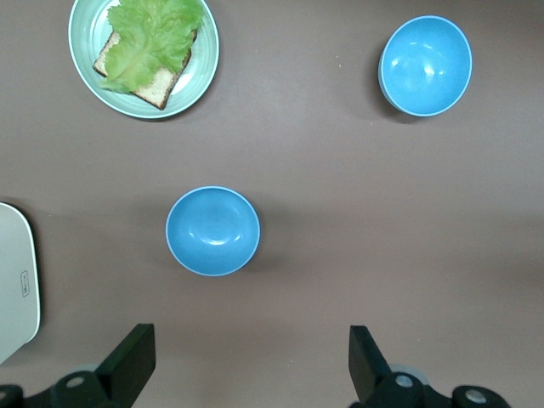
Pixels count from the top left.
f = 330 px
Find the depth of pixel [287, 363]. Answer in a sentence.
Pixel [287, 363] appears at a camera distance of 58.8 cm.
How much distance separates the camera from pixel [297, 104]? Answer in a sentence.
The z-distance from the camera to pixel [297, 104] is 50.7 cm.
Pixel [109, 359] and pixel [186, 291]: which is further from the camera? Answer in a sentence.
As for pixel [109, 359] and pixel [186, 291], the farther away is pixel [186, 291].
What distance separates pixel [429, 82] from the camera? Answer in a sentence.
Pixel [429, 82] appears at a camera distance of 50.8 cm.
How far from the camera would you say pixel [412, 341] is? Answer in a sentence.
From the lens, pixel [412, 341] is about 60.1 cm away.
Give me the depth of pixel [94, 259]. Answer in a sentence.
The camera depth at pixel [94, 259] is 52.4 cm.
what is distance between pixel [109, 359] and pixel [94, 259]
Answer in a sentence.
The straight-line distance between pixel [109, 359] and pixel [94, 259] is 46.7 cm.
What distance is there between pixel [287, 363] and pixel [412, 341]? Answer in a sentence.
Pixel [412, 341] lies at a distance from pixel [287, 363] of about 23.3 cm.
